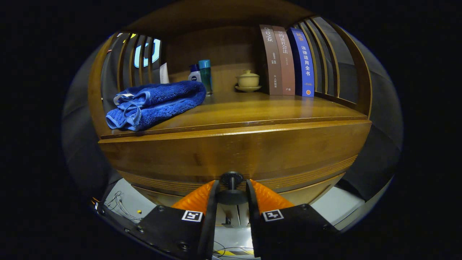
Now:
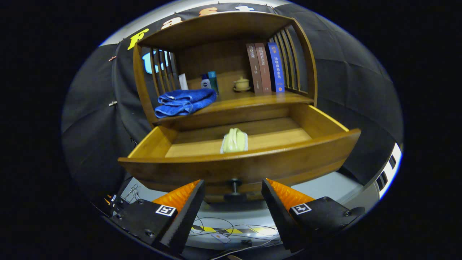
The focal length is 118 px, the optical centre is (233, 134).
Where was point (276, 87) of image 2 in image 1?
[303, 89]
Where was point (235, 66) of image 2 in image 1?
[239, 57]
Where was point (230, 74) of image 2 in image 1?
[232, 67]
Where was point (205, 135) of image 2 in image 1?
hidden
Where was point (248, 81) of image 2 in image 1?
[259, 77]
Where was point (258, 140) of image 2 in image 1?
hidden
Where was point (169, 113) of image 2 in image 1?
[117, 123]
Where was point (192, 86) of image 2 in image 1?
[177, 83]
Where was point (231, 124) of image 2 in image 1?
hidden
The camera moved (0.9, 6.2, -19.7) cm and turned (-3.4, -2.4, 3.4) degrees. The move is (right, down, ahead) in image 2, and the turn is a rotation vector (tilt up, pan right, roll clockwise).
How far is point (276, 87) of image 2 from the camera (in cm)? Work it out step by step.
In image 1: (303, 89)
Lens distortion: too large to triangulate
Depth by eye ≈ 42.8 cm
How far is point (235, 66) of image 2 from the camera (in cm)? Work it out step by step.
In image 1: (239, 57)
Lens distortion: too large to triangulate
Depth by eye ≈ 52.5 cm
